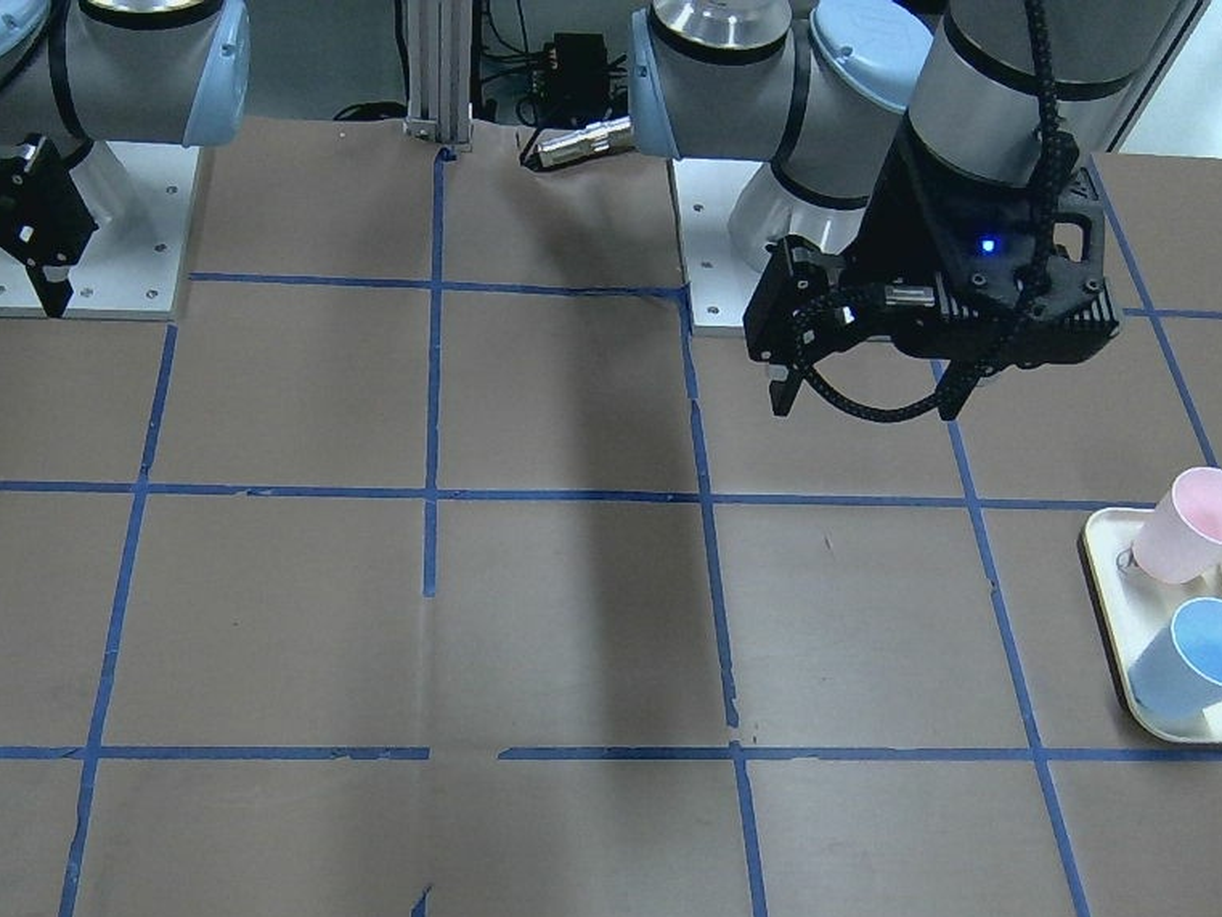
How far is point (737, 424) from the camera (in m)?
1.03
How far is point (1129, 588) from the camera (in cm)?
95.0
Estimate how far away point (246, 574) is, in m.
0.93
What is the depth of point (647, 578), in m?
0.94
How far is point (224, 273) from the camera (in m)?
1.09
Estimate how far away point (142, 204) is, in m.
1.09
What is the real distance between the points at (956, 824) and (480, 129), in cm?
83.1
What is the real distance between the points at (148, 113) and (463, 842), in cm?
64.9
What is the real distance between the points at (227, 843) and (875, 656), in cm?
52.9
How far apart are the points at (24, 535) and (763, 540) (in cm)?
62.2
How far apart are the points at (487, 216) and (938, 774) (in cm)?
69.6
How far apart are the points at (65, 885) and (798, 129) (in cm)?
83.8
